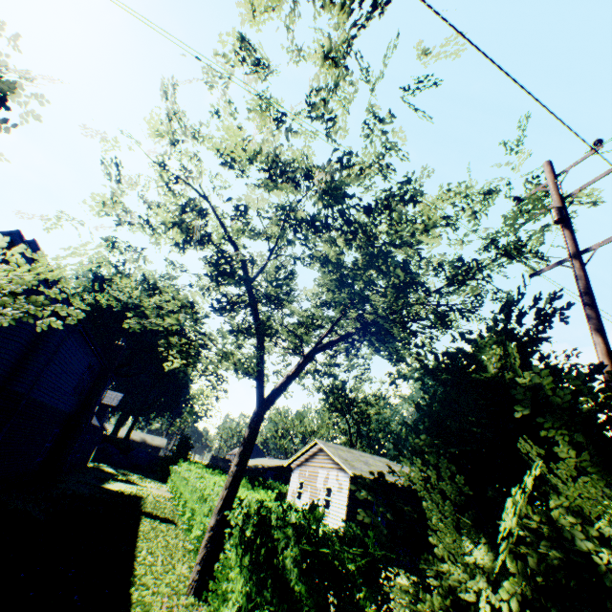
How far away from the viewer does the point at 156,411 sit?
76.9 m

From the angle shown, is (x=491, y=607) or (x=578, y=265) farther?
(x=578, y=265)

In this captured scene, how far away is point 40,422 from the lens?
14492mm

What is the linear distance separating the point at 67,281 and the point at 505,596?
5.07 meters

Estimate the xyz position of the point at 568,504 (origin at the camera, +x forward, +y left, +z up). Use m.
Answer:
(2.44, -2.09, -1.58)

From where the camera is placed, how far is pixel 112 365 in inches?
836

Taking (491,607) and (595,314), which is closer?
(491,607)

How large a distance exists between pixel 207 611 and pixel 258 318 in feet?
25.4

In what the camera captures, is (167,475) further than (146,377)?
No

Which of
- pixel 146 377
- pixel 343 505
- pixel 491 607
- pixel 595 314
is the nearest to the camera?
pixel 491 607

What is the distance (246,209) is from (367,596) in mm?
8653

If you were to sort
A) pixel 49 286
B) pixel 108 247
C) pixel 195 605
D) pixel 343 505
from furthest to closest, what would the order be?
1. pixel 343 505
2. pixel 49 286
3. pixel 108 247
4. pixel 195 605

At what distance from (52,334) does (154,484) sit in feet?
77.6

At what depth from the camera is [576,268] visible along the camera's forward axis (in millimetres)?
6230

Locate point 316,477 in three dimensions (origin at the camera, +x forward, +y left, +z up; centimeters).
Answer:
(2450, -88, -1374)

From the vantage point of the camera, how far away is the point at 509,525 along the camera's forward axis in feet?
7.65

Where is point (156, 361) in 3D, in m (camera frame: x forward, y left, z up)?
(61.09, 29.88, -11.17)

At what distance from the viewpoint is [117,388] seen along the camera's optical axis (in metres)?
66.2

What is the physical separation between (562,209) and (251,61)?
756cm

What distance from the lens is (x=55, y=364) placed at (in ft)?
44.4

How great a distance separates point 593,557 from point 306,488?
26936 mm

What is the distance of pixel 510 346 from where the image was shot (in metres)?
3.48

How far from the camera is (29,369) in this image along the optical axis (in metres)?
11.8
